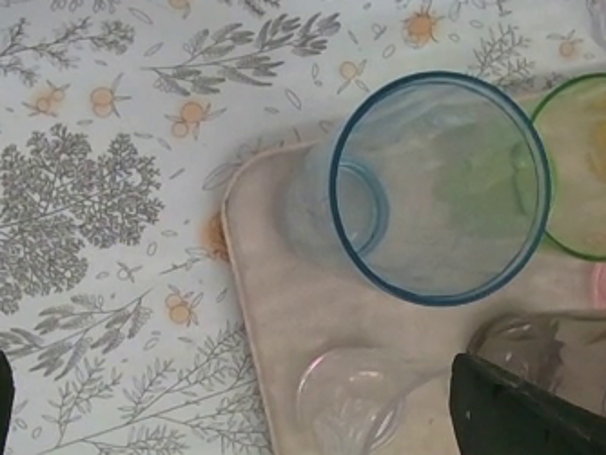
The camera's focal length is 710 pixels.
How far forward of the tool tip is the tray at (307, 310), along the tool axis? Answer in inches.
6.1

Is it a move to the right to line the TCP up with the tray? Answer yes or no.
Yes

